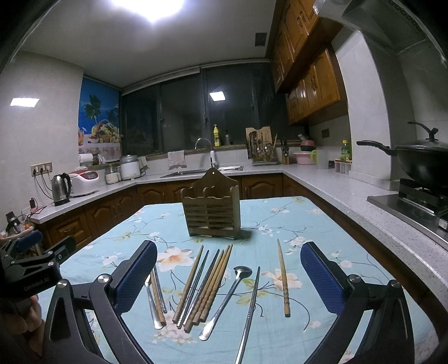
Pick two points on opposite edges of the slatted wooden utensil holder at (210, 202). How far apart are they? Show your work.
Actual size ≈ 18.9 cm
Opposite edges: (208, 169), (212, 236)
Size in the image = √((212 - 208)² + (236 - 169)²) = 67 px
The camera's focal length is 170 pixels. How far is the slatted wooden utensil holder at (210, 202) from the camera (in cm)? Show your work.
Distance = focal length · actual size / size in the image = 170 · 18.9 / 67 = 48.0 cm
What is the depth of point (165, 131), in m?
2.171
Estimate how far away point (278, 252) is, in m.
0.357
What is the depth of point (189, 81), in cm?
199.7
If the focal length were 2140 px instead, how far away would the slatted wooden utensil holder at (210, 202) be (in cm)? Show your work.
Distance = focal length · actual size / size in the image = 2140 · 18.9 / 67 = 603.7 cm
